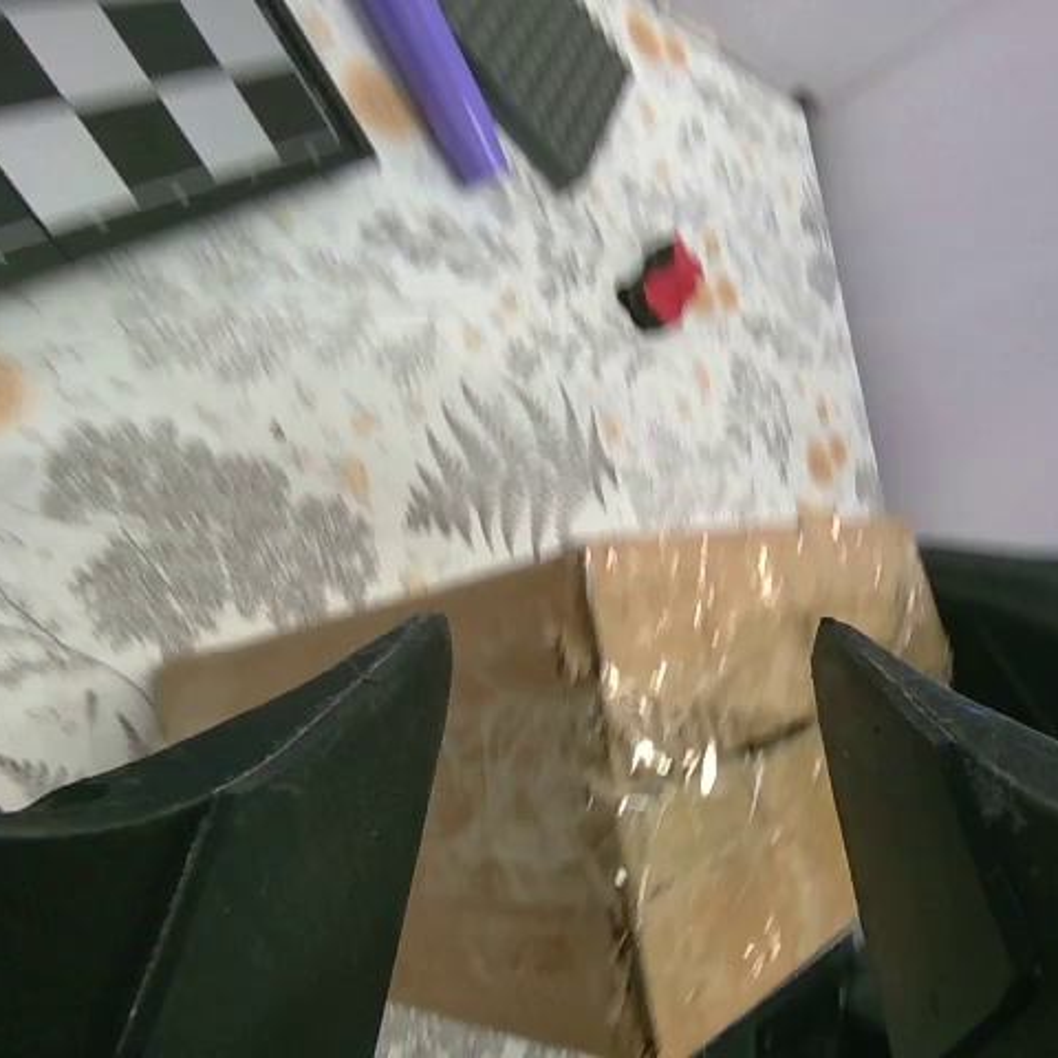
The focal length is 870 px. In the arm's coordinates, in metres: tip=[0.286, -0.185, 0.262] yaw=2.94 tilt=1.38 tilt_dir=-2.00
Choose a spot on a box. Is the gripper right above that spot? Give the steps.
Box: at (635, 869)
Spot straight below the gripper: (110, 760)
Error right in the image ~ 0.028 m
Error up in the image ~ -0.035 m
Image right, in the arm's axes = (cos(yaw), sin(yaw)) = (cos(2.94), sin(2.94)) = (-0.980, 0.200)
Image up, in the arm's axes = (-sin(yaw), cos(yaw)) = (-0.200, -0.980)
Move = error right * image right + error up * image up = 0.028 * (-0.980, 0.200) + (-0.035) * (-0.200, -0.980) = (-0.020, 0.040) m
New position = tip + move = (0.286, -0.185) + (-0.020, 0.040) = (0.266, -0.145) m
Distance to move = sqrt((-0.020)**2 + 0.040**2) = 0.045 m
Lined up (within 0.02 m)? 0.045 >= 0.02, so no
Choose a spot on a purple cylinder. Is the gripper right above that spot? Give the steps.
Purple cylinder: at (433, 54)
Spot straight below the gripper: (110, 760)
Error right in the image ~ 0.054 m
Error up in the image ~ 0.354 m
Image right, in the arm's axes = (cos(yaw), sin(yaw)) = (cos(2.94), sin(2.94)) = (-0.980, 0.200)
Image up, in the arm's axes = (-sin(yaw), cos(yaw)) = (-0.200, -0.980)
Move = error right * image right + error up * image up = 0.054 * (-0.980, 0.200) + 0.354 * (-0.200, -0.980) = (-0.124, -0.336) m
New position = tip + move = (0.286, -0.185) + (-0.124, -0.336) = (0.162, -0.521) m
Distance to move = sqrt((-0.124)**2 + (-0.336)**2) = 0.358 m
Lined up (within 0.02 m)? 0.358 >= 0.02, so no
